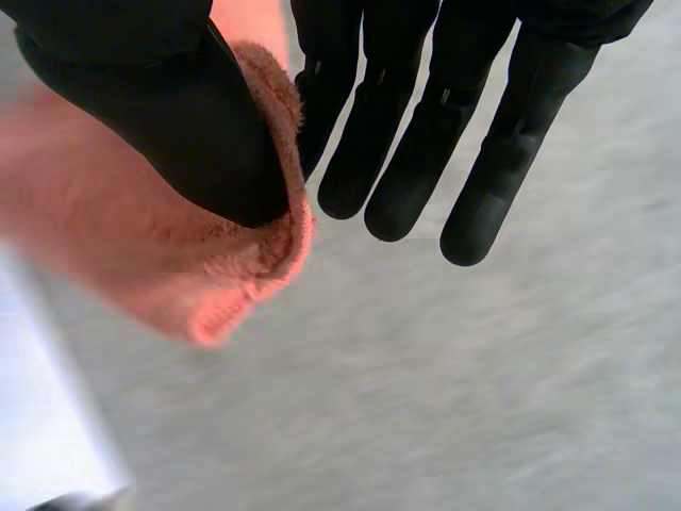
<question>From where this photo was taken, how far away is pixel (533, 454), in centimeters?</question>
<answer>61.2 cm</answer>
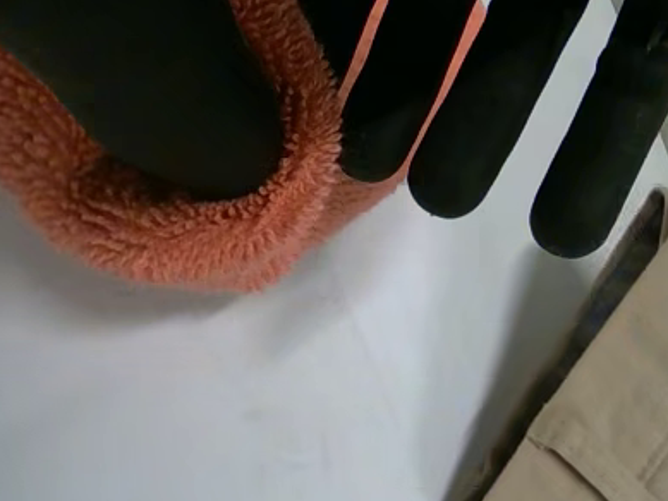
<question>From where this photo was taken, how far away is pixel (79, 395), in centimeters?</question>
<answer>14.1 cm</answer>
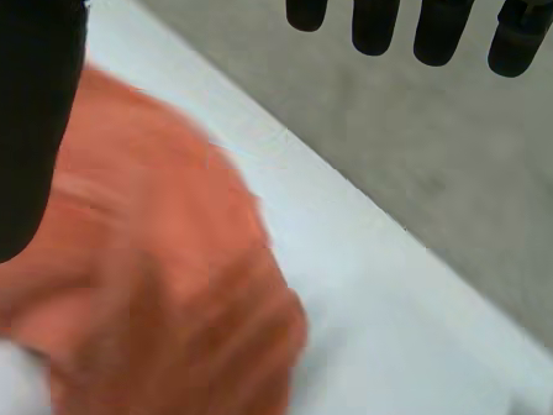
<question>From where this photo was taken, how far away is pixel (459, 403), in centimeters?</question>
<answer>39.2 cm</answer>
